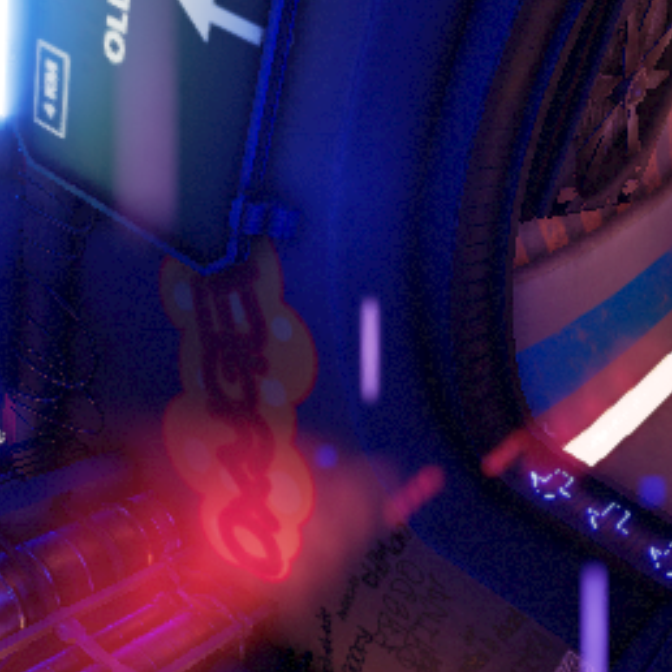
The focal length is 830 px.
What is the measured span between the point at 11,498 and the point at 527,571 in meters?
9.93

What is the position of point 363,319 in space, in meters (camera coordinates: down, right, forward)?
(-0.20, 0.58, 14.94)

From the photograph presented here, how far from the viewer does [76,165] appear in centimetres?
1664

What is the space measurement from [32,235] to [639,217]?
50.7ft

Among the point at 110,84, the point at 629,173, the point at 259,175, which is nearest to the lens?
the point at 259,175

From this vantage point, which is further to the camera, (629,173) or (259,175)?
(629,173)

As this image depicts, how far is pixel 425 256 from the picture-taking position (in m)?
16.0

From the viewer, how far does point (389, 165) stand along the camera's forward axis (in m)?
14.7

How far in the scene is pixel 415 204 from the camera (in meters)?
15.8

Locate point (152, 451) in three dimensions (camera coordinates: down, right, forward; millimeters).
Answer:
(2582, -3739, 18264)

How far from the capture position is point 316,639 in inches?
642

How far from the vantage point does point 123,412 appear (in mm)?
18562

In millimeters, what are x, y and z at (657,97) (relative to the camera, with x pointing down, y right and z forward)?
(-5751, 8032, 20721)

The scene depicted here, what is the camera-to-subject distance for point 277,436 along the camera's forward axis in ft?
51.8

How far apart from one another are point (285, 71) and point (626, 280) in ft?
42.9

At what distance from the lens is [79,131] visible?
16.4 meters

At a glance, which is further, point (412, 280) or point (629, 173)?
point (629, 173)

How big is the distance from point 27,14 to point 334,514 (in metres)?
10.2

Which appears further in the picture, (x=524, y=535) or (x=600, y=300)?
(x=600, y=300)

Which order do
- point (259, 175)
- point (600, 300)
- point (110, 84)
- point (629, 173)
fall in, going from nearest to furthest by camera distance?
point (259, 175) < point (110, 84) < point (629, 173) < point (600, 300)

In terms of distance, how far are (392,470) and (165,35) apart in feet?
25.6

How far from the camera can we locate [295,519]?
15943 millimetres

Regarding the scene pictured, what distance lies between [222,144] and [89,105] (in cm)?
314
